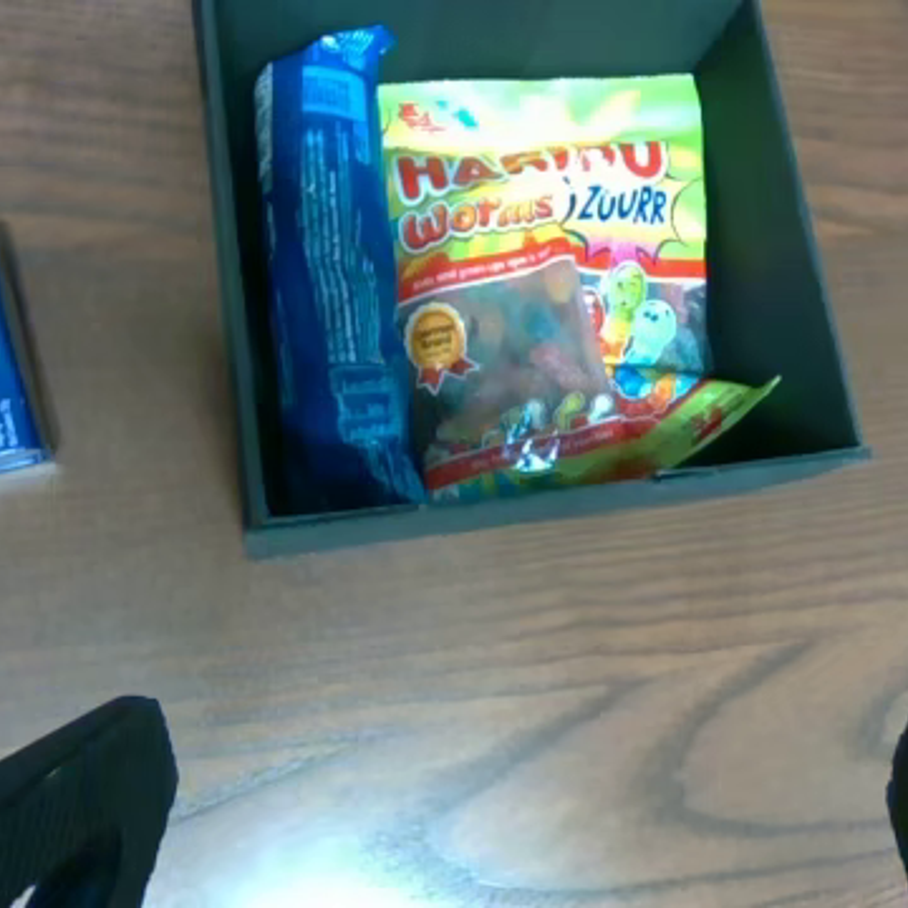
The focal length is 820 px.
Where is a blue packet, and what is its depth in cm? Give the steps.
Position in the image: (331, 266)
Endpoints: (270, 274), (391, 265)
Apparent span = √((391 − 270)² + (274 − 265)²) = 121 px
Real span ≈ 4.0 cm
Depth = focal length × real span / apparent span = 820 × 4.0 / 121 = 27.1 cm
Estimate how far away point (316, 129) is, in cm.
27.6
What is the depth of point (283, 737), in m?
0.276
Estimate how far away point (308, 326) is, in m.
0.262
